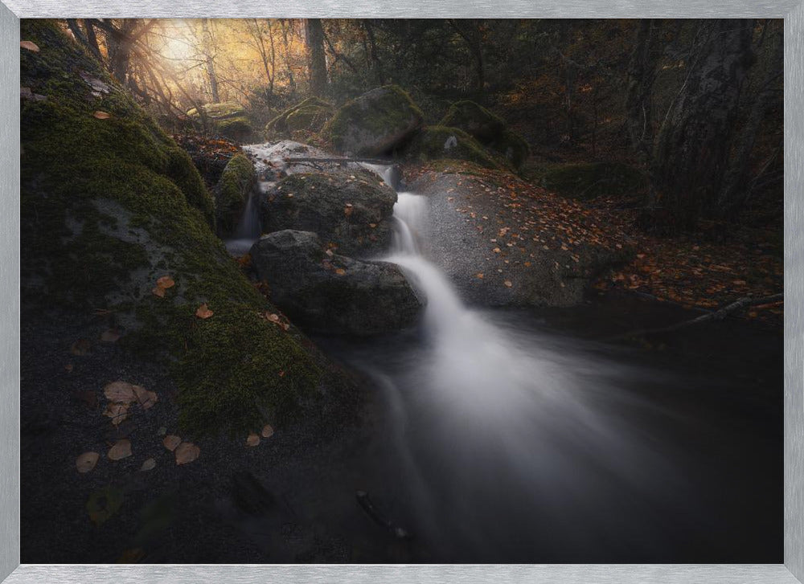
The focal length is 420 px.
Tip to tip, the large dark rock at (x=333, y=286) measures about 0.91 m.
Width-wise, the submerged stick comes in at 0.03 m.
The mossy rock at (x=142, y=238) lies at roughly 1.40 m from the camera.
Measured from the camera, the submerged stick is 1.18 m away.
